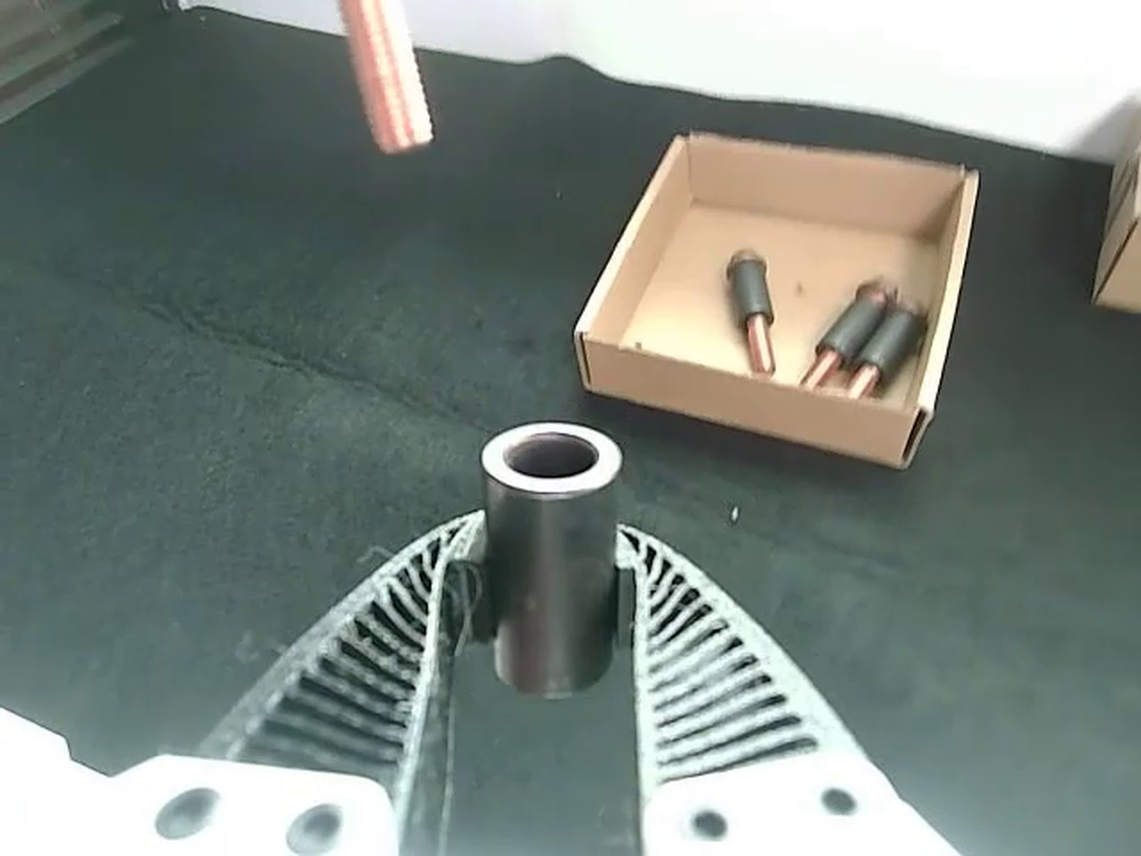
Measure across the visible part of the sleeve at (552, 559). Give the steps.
Physical span ≈ 2.0 cm
Endpoints: (483, 556), (615, 563)
Span in the image = √((615 - 483)² + (563 - 556)²) = 132 px
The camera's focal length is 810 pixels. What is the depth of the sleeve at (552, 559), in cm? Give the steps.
Depth = focal length · physical span / span in the image = 810 · 2.0 / 132 = 12.3 cm
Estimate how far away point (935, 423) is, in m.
0.36
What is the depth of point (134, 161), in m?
0.57
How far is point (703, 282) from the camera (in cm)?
41.5
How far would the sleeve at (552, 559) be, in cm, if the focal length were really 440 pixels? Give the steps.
Depth = focal length · physical span / span in the image = 440 · 2.0 / 132 = 6.7 cm
